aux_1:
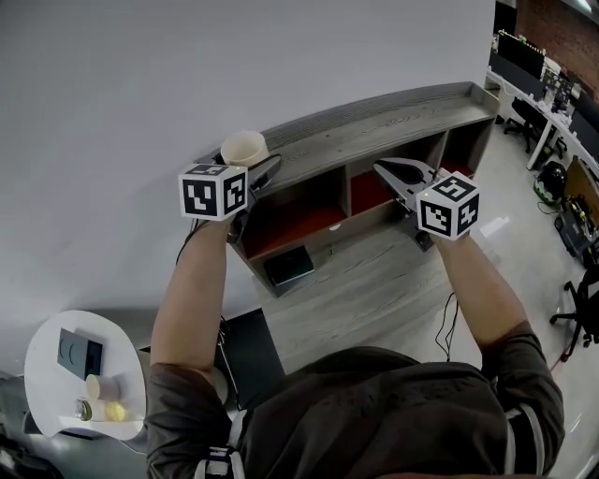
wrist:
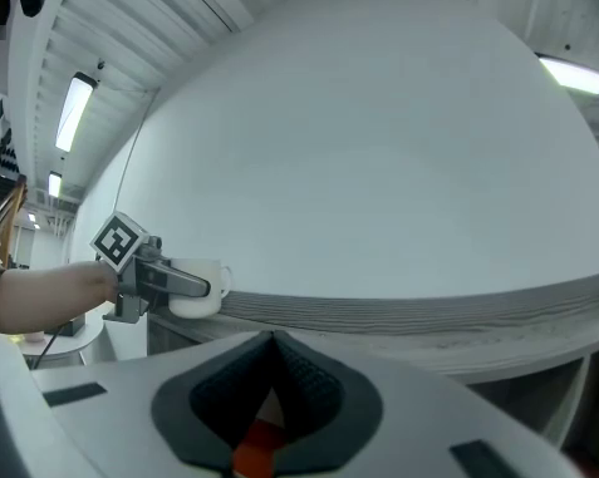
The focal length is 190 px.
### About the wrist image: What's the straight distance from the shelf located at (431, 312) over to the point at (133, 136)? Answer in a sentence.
The distance is about 1.934 metres.

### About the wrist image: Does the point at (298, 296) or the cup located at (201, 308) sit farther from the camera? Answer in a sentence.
That's the point at (298, 296).

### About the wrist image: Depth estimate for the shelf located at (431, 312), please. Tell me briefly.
Looks like 0.257 metres.

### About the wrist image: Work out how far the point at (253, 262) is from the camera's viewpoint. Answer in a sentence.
The camera is 0.415 metres from the point at (253, 262).

